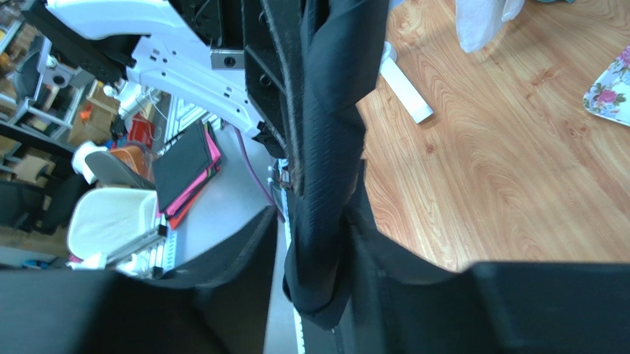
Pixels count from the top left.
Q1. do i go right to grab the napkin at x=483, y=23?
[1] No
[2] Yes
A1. 2

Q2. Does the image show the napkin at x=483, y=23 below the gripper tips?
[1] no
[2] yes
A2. 1

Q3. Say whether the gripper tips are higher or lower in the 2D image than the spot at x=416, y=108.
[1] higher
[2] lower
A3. 2

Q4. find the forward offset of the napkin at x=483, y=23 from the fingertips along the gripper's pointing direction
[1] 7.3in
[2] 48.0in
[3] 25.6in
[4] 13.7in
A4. 4

